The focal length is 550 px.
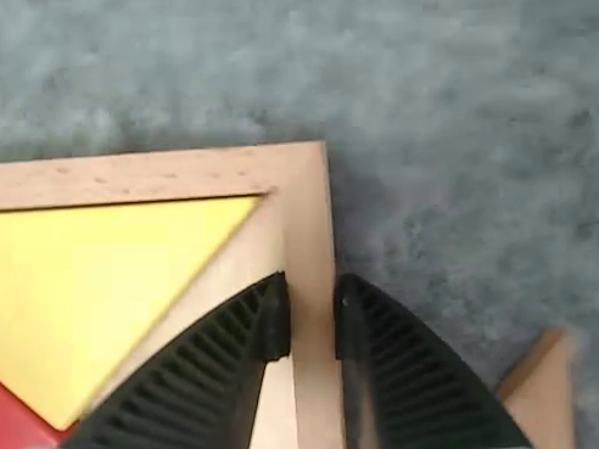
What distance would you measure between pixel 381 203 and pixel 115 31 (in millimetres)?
72

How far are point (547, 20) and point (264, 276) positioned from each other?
0.277ft

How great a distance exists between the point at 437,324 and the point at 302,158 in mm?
51

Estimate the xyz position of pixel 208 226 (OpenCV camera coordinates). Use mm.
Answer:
(-20, 0, 123)

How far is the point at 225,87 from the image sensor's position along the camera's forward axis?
0.411 feet

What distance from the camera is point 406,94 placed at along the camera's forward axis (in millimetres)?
122

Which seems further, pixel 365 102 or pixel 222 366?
pixel 365 102

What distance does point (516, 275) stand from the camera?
127 mm

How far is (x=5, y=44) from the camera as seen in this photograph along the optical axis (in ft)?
0.42

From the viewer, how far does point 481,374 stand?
13.1 cm

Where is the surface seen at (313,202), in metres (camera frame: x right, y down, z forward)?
(0.003, -0.005, 0.119)

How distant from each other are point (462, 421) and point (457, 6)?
3.33 inches

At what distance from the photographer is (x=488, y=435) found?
0.276 feet

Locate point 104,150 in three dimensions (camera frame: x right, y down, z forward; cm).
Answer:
(-4.6, -1.7, 13.1)

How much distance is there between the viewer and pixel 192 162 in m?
0.12

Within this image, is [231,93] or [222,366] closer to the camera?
[222,366]

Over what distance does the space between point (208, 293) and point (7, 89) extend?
6.7 centimetres

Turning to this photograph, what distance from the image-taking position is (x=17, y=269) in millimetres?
130

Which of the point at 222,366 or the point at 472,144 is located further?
the point at 472,144

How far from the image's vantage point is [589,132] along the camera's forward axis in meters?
0.12
